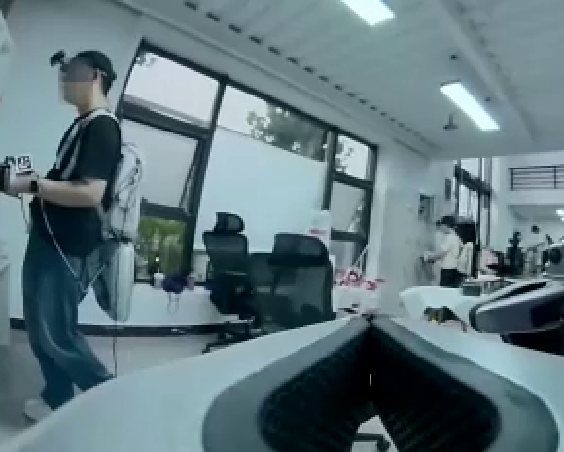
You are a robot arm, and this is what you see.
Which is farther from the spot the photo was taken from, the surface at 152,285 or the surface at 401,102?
the surface at 401,102
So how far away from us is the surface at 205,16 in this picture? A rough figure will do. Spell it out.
two hundred forty-nine centimetres
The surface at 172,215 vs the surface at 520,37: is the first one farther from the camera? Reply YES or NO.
YES
